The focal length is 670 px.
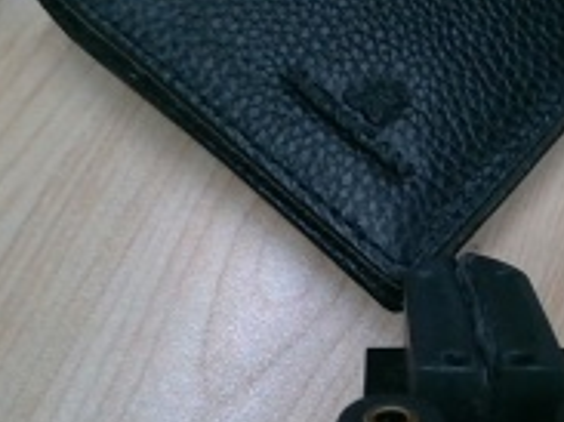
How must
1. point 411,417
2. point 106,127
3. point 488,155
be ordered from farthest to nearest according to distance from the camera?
point 106,127, point 488,155, point 411,417

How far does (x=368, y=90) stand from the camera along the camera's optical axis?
0.117 meters

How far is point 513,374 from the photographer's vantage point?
0.072 metres

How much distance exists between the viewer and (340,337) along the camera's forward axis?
117 millimetres

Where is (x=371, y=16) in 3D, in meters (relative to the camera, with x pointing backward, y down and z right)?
(-0.123, -0.035, 0.016)

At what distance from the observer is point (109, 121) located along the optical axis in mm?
137

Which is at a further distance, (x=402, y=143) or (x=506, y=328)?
(x=402, y=143)

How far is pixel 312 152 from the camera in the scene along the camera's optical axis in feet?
0.373

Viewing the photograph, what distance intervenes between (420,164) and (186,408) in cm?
5.7

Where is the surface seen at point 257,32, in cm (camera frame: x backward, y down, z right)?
(-12.3, -3.1, -0.4)

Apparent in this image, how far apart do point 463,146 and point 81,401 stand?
0.254ft

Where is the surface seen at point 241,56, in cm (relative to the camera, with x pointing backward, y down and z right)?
(-12.1, -2.6, -0.6)

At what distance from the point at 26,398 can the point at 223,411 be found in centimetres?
3.3

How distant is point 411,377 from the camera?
7.7 centimetres

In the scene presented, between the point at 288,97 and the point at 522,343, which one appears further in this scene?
the point at 288,97

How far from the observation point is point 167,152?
13.4 centimetres

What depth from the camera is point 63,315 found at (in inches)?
4.81

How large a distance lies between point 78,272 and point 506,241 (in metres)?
0.078

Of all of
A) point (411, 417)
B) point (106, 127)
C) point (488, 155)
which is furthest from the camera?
point (106, 127)

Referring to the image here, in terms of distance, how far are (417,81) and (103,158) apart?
0.060 m

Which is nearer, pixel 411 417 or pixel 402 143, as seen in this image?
pixel 411 417

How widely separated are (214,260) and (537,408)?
0.222 ft

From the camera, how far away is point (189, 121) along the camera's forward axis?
125 millimetres
